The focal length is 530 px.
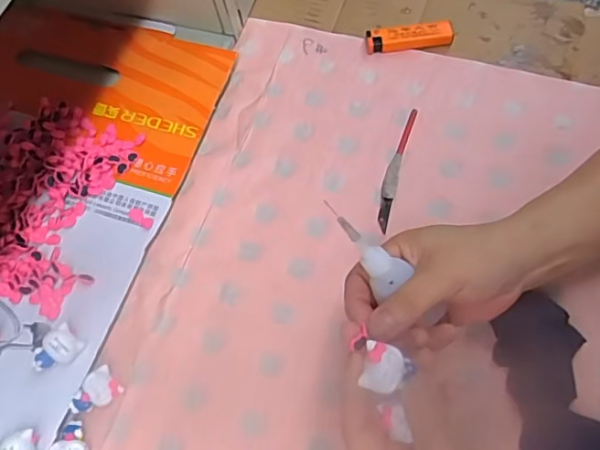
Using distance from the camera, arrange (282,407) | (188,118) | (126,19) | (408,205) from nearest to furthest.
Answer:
(282,407) → (408,205) → (188,118) → (126,19)

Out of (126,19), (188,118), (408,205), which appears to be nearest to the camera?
(408,205)

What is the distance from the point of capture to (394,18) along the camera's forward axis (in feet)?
1.74

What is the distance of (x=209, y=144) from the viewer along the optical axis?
19.10 inches

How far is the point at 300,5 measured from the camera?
1.800 feet

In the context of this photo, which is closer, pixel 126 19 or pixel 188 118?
pixel 188 118

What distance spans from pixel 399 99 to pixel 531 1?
0.17 m

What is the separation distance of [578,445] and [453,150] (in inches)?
9.49

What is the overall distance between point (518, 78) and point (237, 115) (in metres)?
0.26

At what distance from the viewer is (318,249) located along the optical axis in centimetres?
44.1

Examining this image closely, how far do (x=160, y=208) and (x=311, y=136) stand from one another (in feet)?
0.48

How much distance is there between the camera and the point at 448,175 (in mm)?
447

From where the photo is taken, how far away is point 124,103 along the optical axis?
19.53 inches

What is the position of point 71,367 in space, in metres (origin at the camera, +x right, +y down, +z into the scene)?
(-0.170, 0.106, 0.394)

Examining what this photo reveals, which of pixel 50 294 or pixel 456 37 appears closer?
pixel 50 294

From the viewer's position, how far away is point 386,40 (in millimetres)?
505

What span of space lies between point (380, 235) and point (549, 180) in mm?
146

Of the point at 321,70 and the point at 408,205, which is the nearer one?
the point at 408,205

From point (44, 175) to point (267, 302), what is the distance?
0.23m

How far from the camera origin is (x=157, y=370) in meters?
0.40

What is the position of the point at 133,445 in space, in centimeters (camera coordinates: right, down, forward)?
(-11.9, 15.7, 37.7)

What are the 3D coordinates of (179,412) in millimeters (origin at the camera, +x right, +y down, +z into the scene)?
(-88, 136, 385)

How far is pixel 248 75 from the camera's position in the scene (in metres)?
0.52
